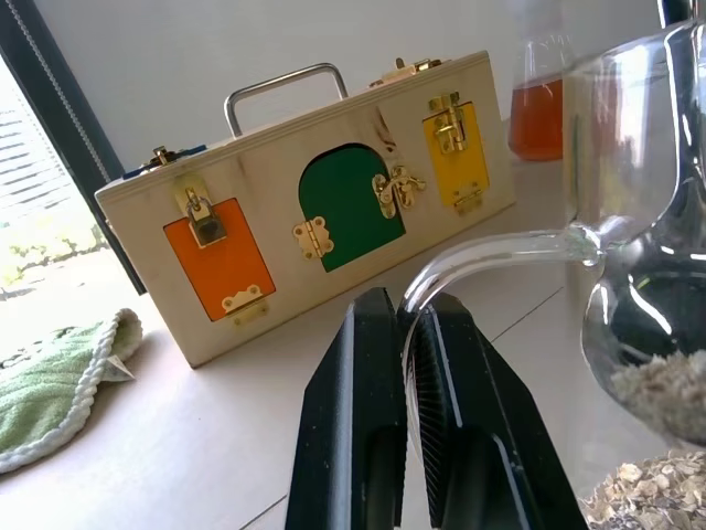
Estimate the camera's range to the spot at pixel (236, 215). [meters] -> 0.278m
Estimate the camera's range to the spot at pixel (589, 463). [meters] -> 0.143m
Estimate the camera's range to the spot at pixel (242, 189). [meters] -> 0.277m
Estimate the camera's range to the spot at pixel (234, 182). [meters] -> 0.274m
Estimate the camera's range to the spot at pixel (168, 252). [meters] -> 0.271m
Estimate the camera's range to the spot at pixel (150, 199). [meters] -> 0.261m
